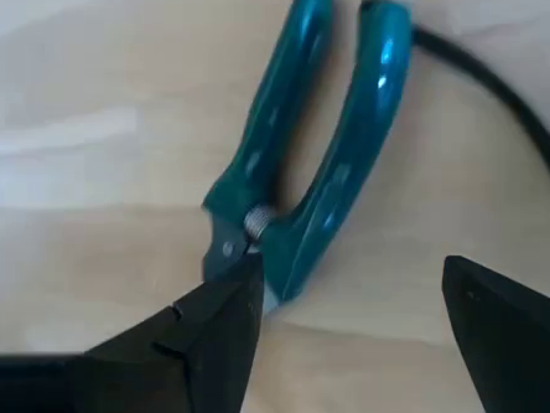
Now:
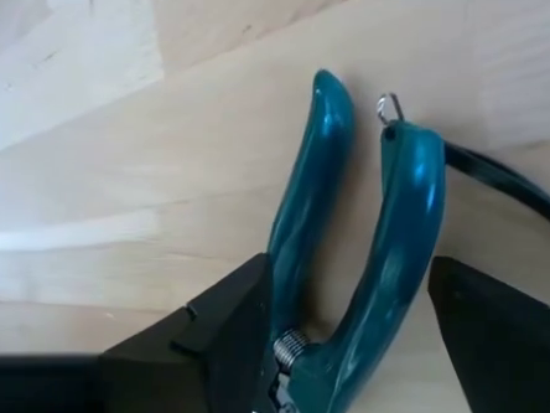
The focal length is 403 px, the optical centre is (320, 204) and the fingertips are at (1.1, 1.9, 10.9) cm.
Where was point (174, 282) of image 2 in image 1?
[151, 180]
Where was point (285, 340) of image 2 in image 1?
[254, 214]
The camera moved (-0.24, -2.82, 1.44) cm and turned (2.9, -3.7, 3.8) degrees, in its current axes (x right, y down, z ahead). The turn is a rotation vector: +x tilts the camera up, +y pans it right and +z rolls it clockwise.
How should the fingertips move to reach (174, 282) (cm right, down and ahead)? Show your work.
Same point in image 1: (151, 180)
Lens distortion: small
With the camera's turn undone = (151, 180) rotated by (-2.9, 3.7, -3.8) degrees = (180, 211)
Shift in y = 211 - 282 = -71 px
Pixels from centre = 211 - 204 = 7 px
Depth = (focal length × move down - pixels from centre × move ahead) / shift = (403 × (-2.82) - 7 × 1.44) / (-71) = (-1136.46 - 10.08) / (-71) = -1146.54 / (-71) = 16.1 cm
Right of the camera = (x - centre x) × depth / focal length = (174 - 320) × 16.1 / 403 = -5.8 cm
Down from the camera = (y - centre y) × depth / focal length = (282 - 204) × 16.1 / 403 = 3.1 cm
Offset = (right, down, depth) - fingertips = (-5.8, 3.1, 16.1) - (1.1, 1.9, 10.9) = (-6.9, 1.2, 5.2) cm
Between the fingers? no
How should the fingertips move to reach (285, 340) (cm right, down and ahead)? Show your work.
Same point in image 1: (254, 214)
Lens distortion: small
With the camera's turn undone = (254, 214) rotated by (-2.9, 3.7, -3.8) degrees = (282, 238)
Shift in y = 238 - 340 = -102 px
Pixels from centre = 238 - 204 = 34 px
Depth = (focal length × move down - pixels from centre × move ahead) / shift = (403 × (-2.82) - 34 × 1.44) / (-102) = (-1136.46 - 48.96) / (-102) = -1185.42 / (-102) = 11.6 cm
Right of the camera = (x - centre x) × depth / focal length = (285 - 320) × 11.6 / 403 = -1.0 cm
Down from the camera = (y - centre y) × depth / focal length = (340 - 204) × 11.6 / 403 = 3.9 cm
Offset = (right, down, depth) - fingertips = (-1.0, 3.9, 11.6) - (1.1, 1.9, 10.9) = (-2.1, 2.0, 0.7) cm
Between the fingers? no
